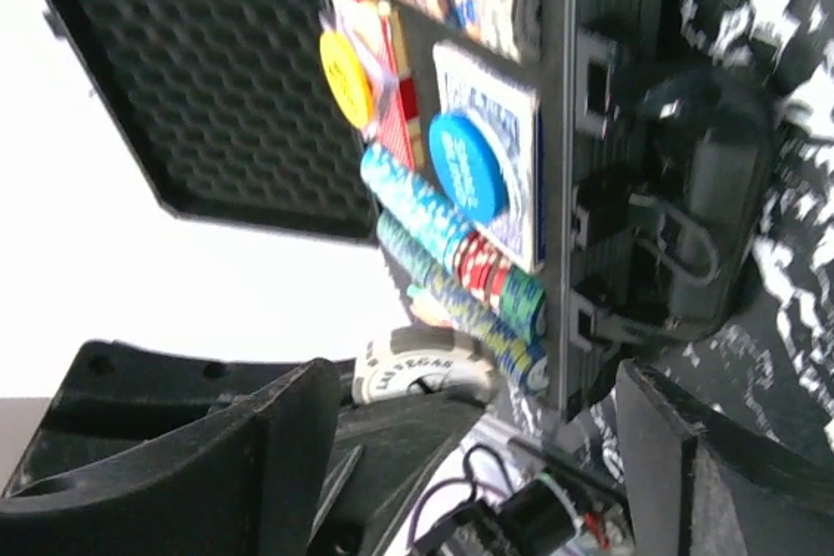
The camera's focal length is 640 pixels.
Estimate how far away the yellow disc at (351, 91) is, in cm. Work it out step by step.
Actual span ≈ 5.1 cm
Opposite edges: (329, 30), (365, 127)
Span in pixels = √((365 - 329)² + (127 - 30)²) = 103 px
Distance = focal length · actual span / span in pixels = 640 · 5.1 / 103 = 31.7 cm
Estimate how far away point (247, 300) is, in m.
0.734
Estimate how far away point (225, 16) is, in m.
0.415
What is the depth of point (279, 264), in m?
0.746
